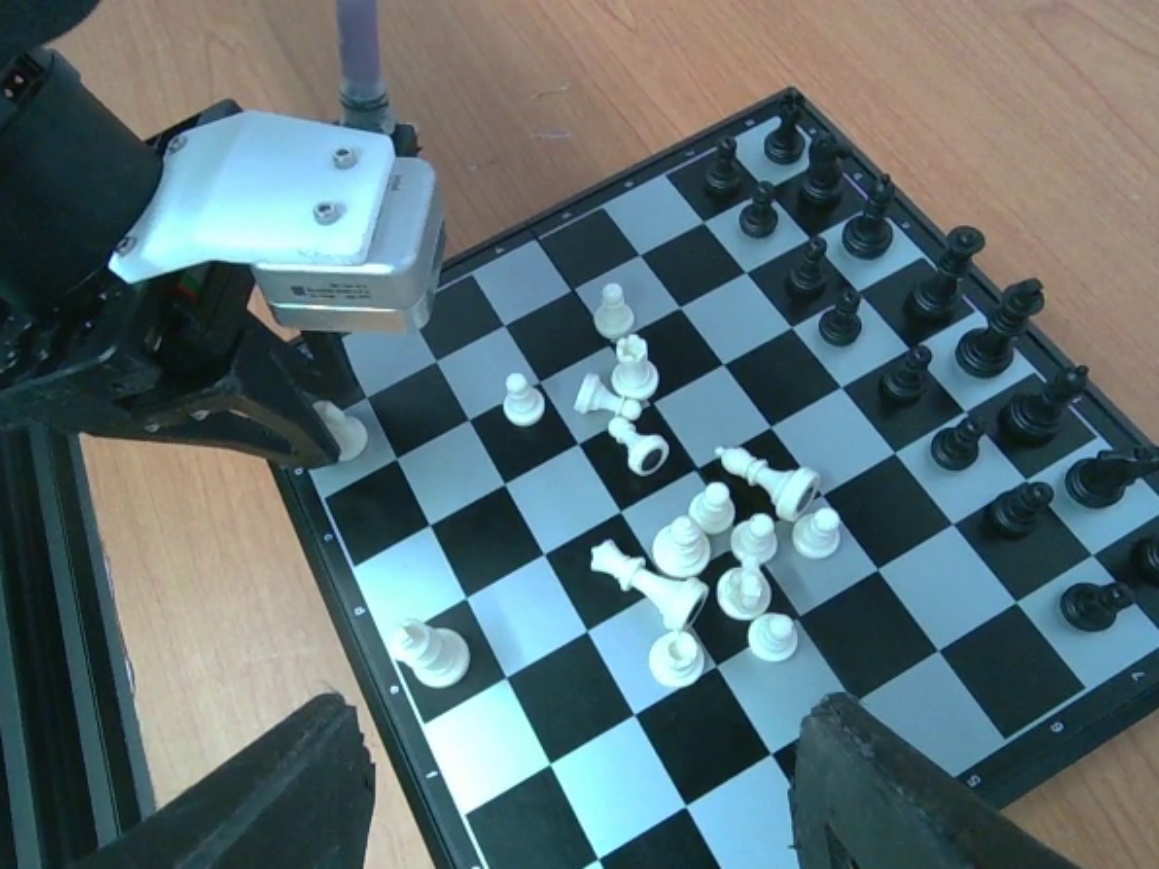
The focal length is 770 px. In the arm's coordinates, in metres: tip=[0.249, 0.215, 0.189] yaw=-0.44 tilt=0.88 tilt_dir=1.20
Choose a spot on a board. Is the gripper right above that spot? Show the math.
Board: at (597, 798)
Going straight down, the gripper lands at: (623, 782)
Error right in the picture ≈ -0.009 m
Error up in the picture ≈ -0.004 m
Picture right, in the arm's axes = (cos(yaw), sin(yaw)) = (cos(-0.44), sin(-0.44)) = (0.905, -0.426)
Picture up, in the arm's axes = (-sin(yaw), cos(yaw)) = (0.426, 0.905)
Move = error right × picture right + error up × picture up = -0.009 × (0.905, -0.426) + (-0.004) × (0.426, 0.905) = (-0.010, 0.000) m
Goal = tip + move = (0.249, 0.215) + (-0.010, 0.000) = (0.239, 0.215) m
Distance to move = √((-0.010)² + 0.000²) = 0.010 m
Lined up (within 0.02 m)? 0.010 < 0.02, so yes
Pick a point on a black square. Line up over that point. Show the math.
Black square: at (1004, 660)
Going straight down, the gripper lands at: (623, 782)
Error right in the picture ≈ 0.123 m
Error up in the picture ≈ 0.038 m
Picture right, in the arm's axes = (cos(yaw), sin(yaw)) = (cos(-0.44), sin(-0.44)) = (0.905, -0.426)
Picture up, in the arm's axes = (-sin(yaw), cos(yaw)) = (0.426, 0.905)
Move = error right × picture right + error up × picture up = 0.123 × (0.905, -0.426) + 0.038 × (0.426, 0.905) = (0.128, -0.018) m
Goal = tip + move = (0.249, 0.215) + (0.128, -0.018) = (0.377, 0.197) m
Distance to move = √(0.128² + (-0.018)²) = 0.129 m
Lined up before the move (within 0.02 m)? 0.129 ≥ 0.02, so no
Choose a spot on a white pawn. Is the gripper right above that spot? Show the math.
White pawn: at (636, 380)
Going straight down, the gripper lands at: (623, 782)
Error right in the picture ≈ 0.006 m
Error up in the picture ≈ 0.139 m
Picture right, in the arm's axes = (cos(yaw), sin(yaw)) = (cos(-0.44), sin(-0.44)) = (0.905, -0.426)
Picture up, in the arm's axes = (-sin(yaw), cos(yaw)) = (0.426, 0.905)
Move = error right × picture right + error up × picture up = 0.006 × (0.905, -0.426) + 0.139 × (0.426, 0.905) = (0.065, 0.123) m
Goal = tip + move = (0.249, 0.215) + (0.065, 0.123) = (0.314, 0.338) m
Distance to move = √(0.065² + 0.123²) = 0.139 m
Lined up (within 0.02 m)? 0.139 ≥ 0.02, so no
